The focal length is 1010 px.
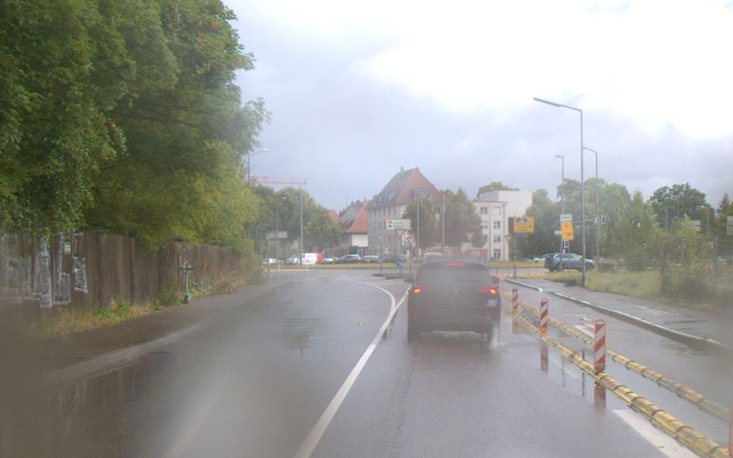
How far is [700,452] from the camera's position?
7.75 meters

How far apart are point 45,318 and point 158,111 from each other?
500 cm

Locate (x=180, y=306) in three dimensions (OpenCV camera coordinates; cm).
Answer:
(-577, 229, 3183)

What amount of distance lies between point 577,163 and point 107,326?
107ft

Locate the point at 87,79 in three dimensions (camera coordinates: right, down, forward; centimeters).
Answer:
(-349, -178, 1303)

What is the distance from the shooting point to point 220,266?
49.1m

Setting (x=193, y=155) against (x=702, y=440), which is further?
(x=193, y=155)

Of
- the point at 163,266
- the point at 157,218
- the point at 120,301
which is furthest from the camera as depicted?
the point at 163,266

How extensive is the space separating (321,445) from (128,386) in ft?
67.7

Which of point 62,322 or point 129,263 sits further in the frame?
point 129,263

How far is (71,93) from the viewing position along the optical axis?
13.2 m

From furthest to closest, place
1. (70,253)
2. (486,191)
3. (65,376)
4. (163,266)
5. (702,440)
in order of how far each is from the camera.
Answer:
(486,191), (163,266), (70,253), (65,376), (702,440)

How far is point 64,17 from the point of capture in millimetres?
11152

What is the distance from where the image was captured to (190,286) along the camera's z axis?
39.2 metres

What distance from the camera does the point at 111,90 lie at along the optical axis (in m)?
13.9

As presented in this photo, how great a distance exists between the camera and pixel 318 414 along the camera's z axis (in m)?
10.6

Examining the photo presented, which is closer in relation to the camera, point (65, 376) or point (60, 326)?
point (65, 376)

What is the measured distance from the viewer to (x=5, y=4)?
35.4 feet

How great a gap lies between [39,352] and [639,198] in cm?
6155

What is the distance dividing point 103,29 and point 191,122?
12289 mm

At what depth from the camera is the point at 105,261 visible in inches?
1006

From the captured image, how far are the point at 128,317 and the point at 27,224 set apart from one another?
22.6 feet

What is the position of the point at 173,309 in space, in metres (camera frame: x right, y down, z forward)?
(-6.03, 2.42, 32.09)
